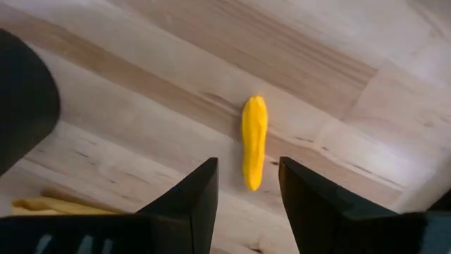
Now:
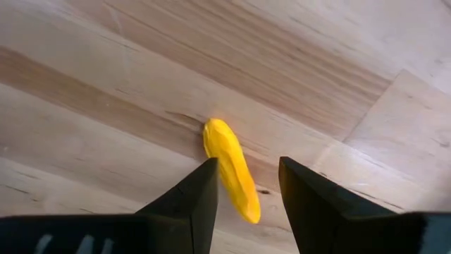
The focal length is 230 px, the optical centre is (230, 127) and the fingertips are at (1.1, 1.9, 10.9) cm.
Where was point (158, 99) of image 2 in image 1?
[197, 83]
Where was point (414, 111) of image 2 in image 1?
[398, 94]
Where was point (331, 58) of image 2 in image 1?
[327, 51]
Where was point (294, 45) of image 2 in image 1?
[298, 40]
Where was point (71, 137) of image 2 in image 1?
[127, 111]
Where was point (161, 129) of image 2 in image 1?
[198, 107]
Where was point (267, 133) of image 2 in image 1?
[279, 111]
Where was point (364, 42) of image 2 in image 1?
[350, 37]
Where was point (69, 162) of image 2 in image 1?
[123, 132]
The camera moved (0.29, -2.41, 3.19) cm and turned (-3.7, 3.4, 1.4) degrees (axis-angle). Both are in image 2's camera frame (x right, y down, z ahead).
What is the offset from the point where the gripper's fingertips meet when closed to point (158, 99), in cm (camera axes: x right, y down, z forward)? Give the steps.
Match in image 1: (197, 83)
Lens distortion: small
With the camera's turn undone = (197, 83) rotated by (3.7, -3.4, -1.4) degrees = (181, 68)
Shift in y = 68 − 99 = -31 px
Pixels from centre = 68 − 127 = -59 px
Depth = (focal length × move down − pixels from centre × move ahead) / shift = (230 × (-2.41) − (-59) × 3.19) / (-31) = (-554.3 − (-188.21)) / (-31) = -366.09 / (-31) = 11.8 cm
Right of the camera = (x − centre x) × depth / focal length = (158 − 230) × 11.8 / 230 = -3.7 cm
Down from the camera = (y − centre y) × depth / focal length = (99 − 127) × 11.8 / 230 = -1.4 cm
Offset = (right, down, depth) − fingertips = (-3.7, -1.4, 11.8) − (1.1, 1.9, 10.9) = (-4.8, -3.3, 0.9) cm
If I closed now, would that point be between the fingertips? no
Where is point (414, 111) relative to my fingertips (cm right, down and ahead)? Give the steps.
Match in image 1: (398, 94)
Lens distortion: small
With the camera's turn undone = (398, 94) rotated by (3.7, -3.4, -1.4) degrees = (379, 76)
Shift in x = 379 − 414 = -35 px
Pixels from centre = 379 − 230 = 149 px
Depth = (focal length × move right − pixels from centre × move ahead) / shift = (230 × 0.29 − 149 × 3.19) / (-35) = (66.7 − 475.31) / (-35) = -408.61 / (-35) = 11.7 cm
Right of the camera ≈ 9.5 cm
Down from the camera ≈ -0.9 cm
Offset = (right, down, depth) − fingertips = (9.5, -0.9, 11.7) − (1.1, 1.9, 10.9) = (8.4, -2.8, 0.8) cm
If I closed now, would that point be between the fingertips? no
